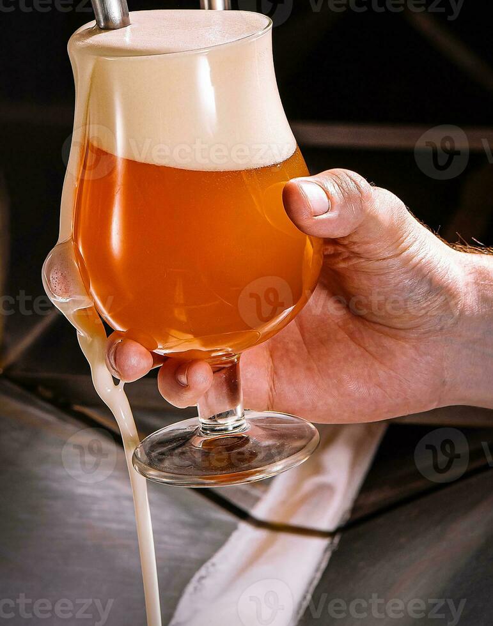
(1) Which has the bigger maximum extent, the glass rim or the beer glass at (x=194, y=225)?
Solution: That would be the beer glass.
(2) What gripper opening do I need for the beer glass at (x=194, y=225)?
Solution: Something like 2.9 inches.
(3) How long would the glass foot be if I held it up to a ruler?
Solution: It's 2.7 inches long.
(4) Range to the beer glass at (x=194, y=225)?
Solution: Maybe 16.5 inches.
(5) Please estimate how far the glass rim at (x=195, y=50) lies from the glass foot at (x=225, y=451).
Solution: That's roughly 5.9 inches.
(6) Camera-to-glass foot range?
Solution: Roughly 18.3 inches.
